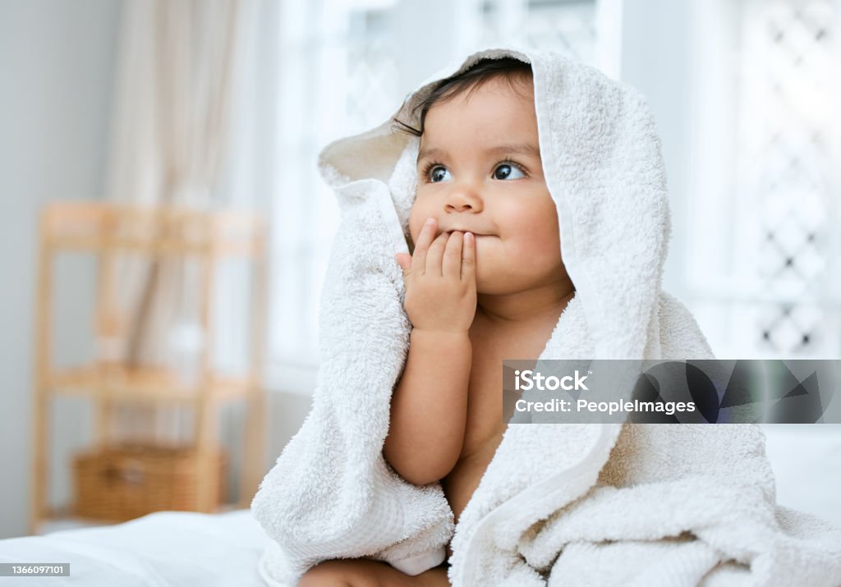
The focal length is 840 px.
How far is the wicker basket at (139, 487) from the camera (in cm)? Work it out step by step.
Endpoints: (72, 479), (225, 479)
Real span ≈ 38.4 cm
Span in the image = 225 − 72 = 153 px
Distance = focal length × real span ÷ span in the image = 840 × 38.4 ÷ 153 = 210.8 cm
